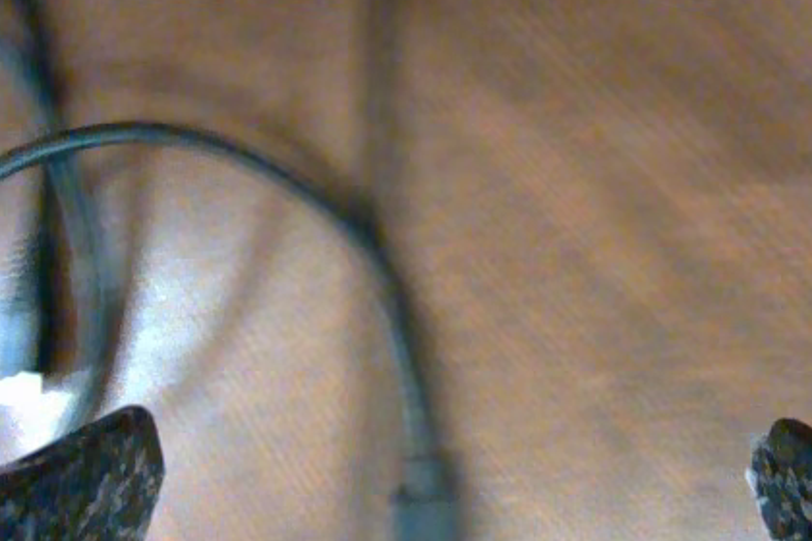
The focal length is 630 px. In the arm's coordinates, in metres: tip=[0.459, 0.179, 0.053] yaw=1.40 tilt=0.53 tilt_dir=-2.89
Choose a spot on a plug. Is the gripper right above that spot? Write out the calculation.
Plug: at (426, 503)
Spot straight below the gripper: (529, 367)
Offset right in the picture ≈ -0.025 m
Offset up in the picture ≈ -0.036 m
Picture right, in the arm's axes = (cos(yaw), sin(yaw)) = (cos(1.40), sin(1.40)) = (0.170, 0.985)
Picture up, in the arm's axes = (-sin(yaw), cos(yaw)) = (-0.985, 0.170)
Move = offset right · picture right + offset up · picture up = -0.025 · (0.170, 0.985) + (-0.036) · (-0.985, 0.170) = (0.031, -0.031) m
New position = tip + move = (0.459, 0.179) + (0.031, -0.031) = (0.490, 0.148) m
Distance to move = √(0.031² + (-0.031)²) = 0.044 m
Lined up (within 0.02 m)? 0.044 ≥ 0.02, so no
